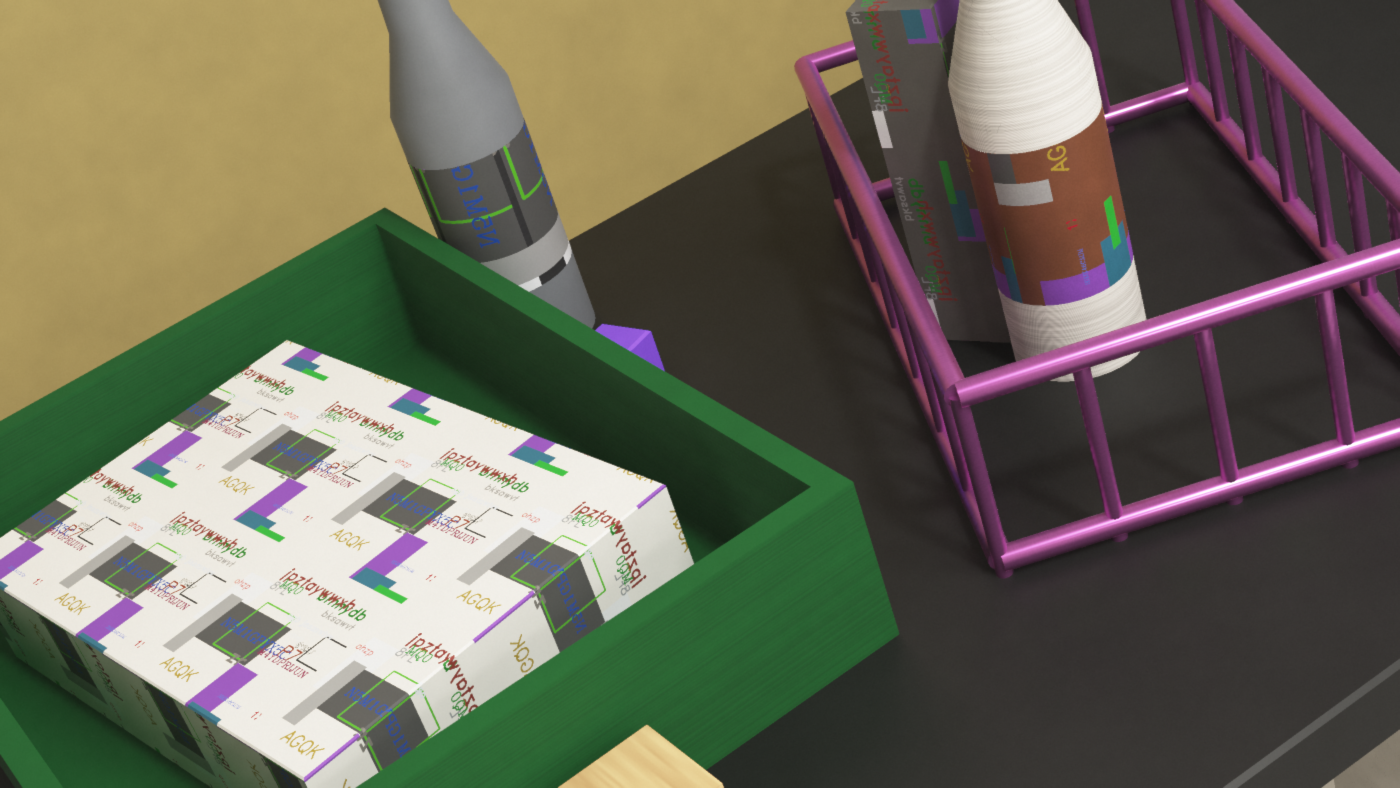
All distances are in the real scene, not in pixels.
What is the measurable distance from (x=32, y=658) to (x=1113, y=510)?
48.4 centimetres

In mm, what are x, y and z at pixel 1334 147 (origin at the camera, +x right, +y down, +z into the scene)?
(305, -118, 1067)

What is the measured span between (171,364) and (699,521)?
0.298 metres

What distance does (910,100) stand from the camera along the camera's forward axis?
94.9cm

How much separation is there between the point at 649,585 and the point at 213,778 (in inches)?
7.46

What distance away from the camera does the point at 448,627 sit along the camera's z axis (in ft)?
2.770

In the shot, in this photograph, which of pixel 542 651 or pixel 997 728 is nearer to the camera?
pixel 997 728

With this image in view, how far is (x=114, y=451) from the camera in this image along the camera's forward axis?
42.55 inches

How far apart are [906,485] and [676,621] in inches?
6.98

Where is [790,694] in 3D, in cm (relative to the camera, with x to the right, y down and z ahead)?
(3.4, 11.3, 83.9)

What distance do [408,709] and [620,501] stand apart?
123 millimetres

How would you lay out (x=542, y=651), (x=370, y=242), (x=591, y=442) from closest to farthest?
(x=542, y=651) < (x=591, y=442) < (x=370, y=242)

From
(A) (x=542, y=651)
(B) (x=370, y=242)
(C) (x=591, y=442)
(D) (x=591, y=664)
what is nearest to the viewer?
(D) (x=591, y=664)

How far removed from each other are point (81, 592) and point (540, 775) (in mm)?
262

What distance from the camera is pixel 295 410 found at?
1.016 metres

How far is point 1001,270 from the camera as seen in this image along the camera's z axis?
0.954 metres

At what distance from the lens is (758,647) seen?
0.822 meters

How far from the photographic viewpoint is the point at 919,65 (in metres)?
0.936

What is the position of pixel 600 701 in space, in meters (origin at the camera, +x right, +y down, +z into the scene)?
(-0.035, 0.109, 0.788)

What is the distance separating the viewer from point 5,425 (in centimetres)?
105.1

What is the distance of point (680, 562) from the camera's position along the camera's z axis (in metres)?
0.899
